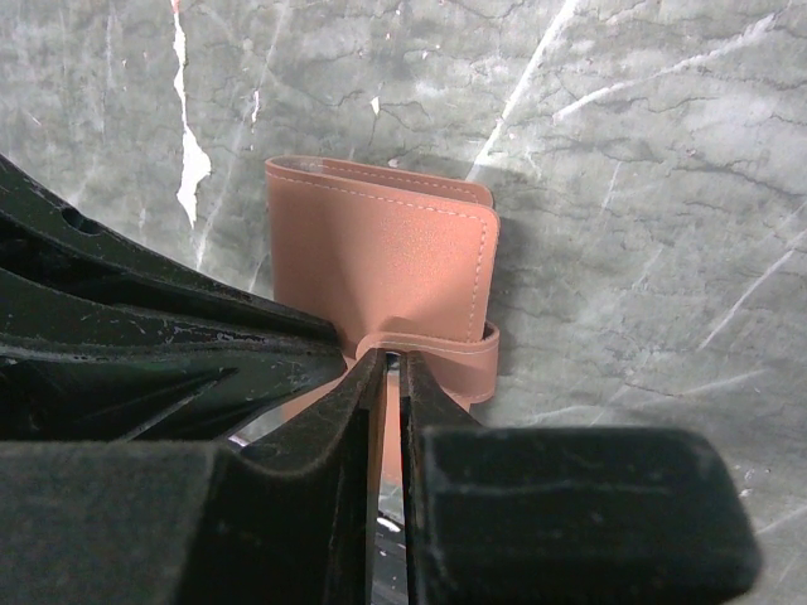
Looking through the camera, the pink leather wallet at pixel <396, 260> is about 0.146 metres away.
